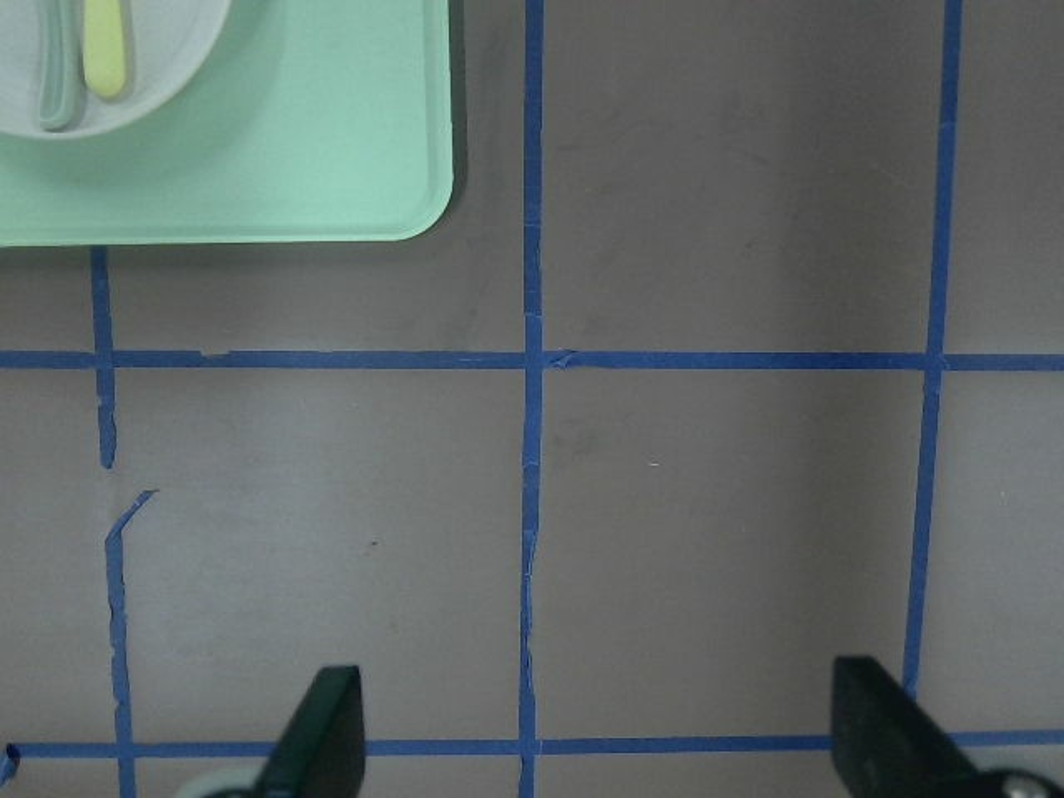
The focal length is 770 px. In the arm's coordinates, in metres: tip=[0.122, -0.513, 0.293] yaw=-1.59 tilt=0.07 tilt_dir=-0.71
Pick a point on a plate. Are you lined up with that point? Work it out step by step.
Plate: at (175, 32)
Where the gripper would land: (539, 473)
Gap right in the picture ≈ -0.191 m
Gap up in the picture ≈ 0.247 m
Picture right, in the arm's axes = (cos(yaw), sin(yaw)) = (cos(-1.59), sin(-1.59)) = (-0.019, -1.000)
Picture up, in the arm's axes = (-sin(yaw), cos(yaw)) = (1.000, -0.019)
Move = gap right × picture right + gap up × picture up = -0.191 × (-0.019, -1.000) + 0.247 × (1.000, -0.019) = (0.251, 0.186) m
Goal = tip + move = (0.122, -0.513) + (0.251, 0.186) = (0.373, -0.327) m
Length of the move = √(0.251² + 0.186²) = 0.312 m
Lined up (within 0.02 m)? 0.312 ≥ 0.02, so no
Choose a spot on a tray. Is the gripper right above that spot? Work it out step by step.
Tray: at (308, 133)
Where the gripper would land: (539, 473)
Gap right in the picture ≈ -0.123 m
Gap up in the picture ≈ 0.194 m
Picture right, in the arm's axes = (cos(yaw), sin(yaw)) = (cos(-1.59), sin(-1.59)) = (-0.019, -1.000)
Picture up, in the arm's axes = (-sin(yaw), cos(yaw)) = (1.000, -0.019)
Move = gap right × picture right + gap up × picture up = -0.123 × (-0.019, -1.000) + 0.194 × (1.000, -0.019) = (0.196, 0.119) m
Goal = tip + move = (0.122, -0.513) + (0.196, 0.119) = (0.318, -0.394) m
Length of the move = √(0.196² + 0.119²) = 0.229 m
Lined up (within 0.02 m)? 0.229 ≥ 0.02, so no
